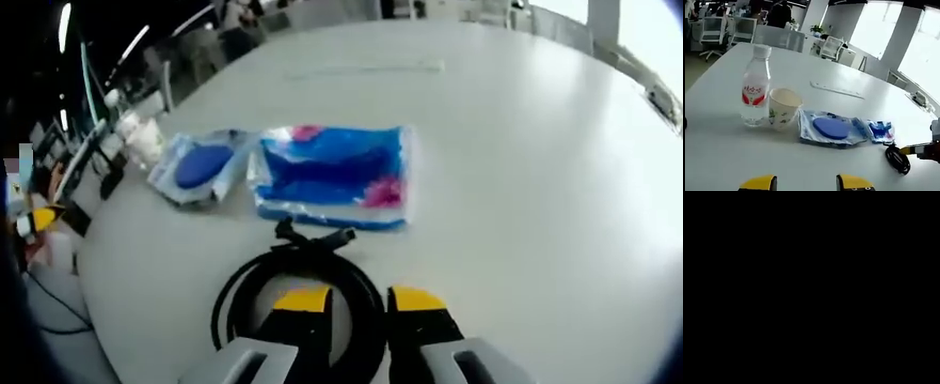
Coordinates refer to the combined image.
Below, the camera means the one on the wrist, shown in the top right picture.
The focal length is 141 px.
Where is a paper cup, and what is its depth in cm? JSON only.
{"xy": [783, 107], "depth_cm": 26.9}
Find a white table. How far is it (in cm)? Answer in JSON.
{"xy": [709, 156], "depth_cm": 20.4}
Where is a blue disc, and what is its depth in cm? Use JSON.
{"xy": [831, 128], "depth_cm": 36.4}
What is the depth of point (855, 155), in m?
0.328
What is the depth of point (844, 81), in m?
0.780
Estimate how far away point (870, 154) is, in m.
0.347
